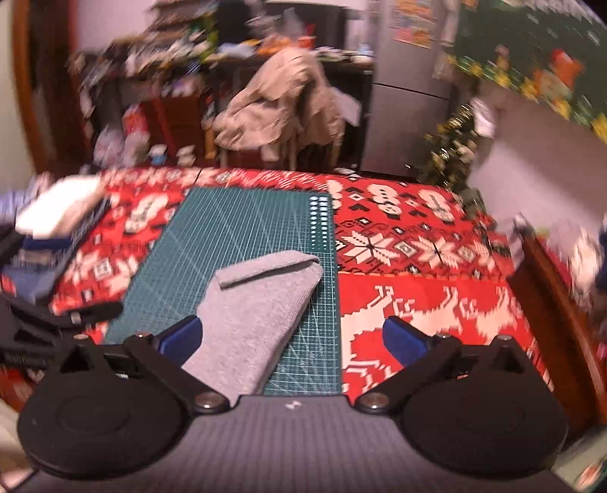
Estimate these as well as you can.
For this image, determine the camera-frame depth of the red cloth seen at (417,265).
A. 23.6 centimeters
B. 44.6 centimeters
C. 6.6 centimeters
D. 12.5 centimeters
B
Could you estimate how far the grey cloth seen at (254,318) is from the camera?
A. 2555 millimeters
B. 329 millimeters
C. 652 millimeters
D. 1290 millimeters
B
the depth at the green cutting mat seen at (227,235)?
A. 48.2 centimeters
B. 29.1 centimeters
A
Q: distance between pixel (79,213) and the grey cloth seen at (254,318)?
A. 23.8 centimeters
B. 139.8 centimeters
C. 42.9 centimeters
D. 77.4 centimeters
C
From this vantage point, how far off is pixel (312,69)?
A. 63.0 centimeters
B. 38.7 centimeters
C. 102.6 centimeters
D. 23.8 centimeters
C
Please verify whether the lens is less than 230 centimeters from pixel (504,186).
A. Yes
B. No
A
